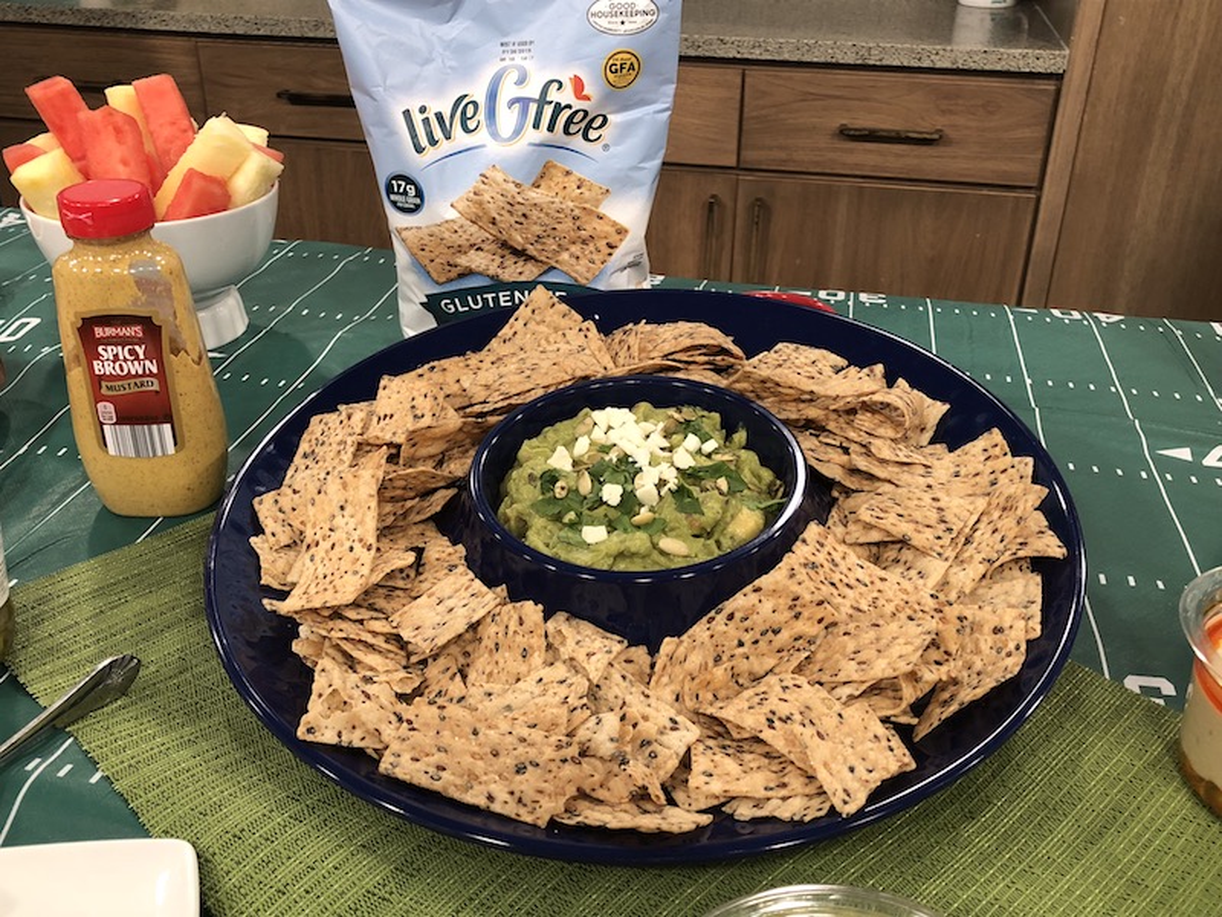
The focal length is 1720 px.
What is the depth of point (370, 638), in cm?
78.0
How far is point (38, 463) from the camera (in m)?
0.986
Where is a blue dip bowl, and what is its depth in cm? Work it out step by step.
Location: (631, 590)
Opposite edges: (451, 535), (830, 495)
Size in pixels = sqrt((830 - 451)^2 + (535 - 495)^2) = 381 px
Real size: about 17.9 cm
Distance from the camera = focal length * real size / size in pixels = 1720 * 17.9 / 381 = 80.8 cm
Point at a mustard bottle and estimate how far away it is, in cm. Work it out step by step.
Location: (136, 356)
Opposite edges: (96, 182), (170, 512)
Size in pixels = sqrt((170 - 96)^2 + (512 - 182)^2) = 338 px
Real size: about 17.3 cm
Distance from the camera = focal length * real size / size in pixels = 1720 * 17.3 / 338 = 88.0 cm
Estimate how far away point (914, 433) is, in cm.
91.5
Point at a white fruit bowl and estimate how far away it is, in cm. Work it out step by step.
Location: (200, 259)
Opposite edges: (29, 231), (255, 265)
Size in pixels = sqrt((255 - 29)^2 + (265 - 231)^2) = 229 px
Real size: about 13.9 cm
Distance from the camera = focal length * real size / size in pixels = 1720 * 13.9 / 229 = 104.4 cm
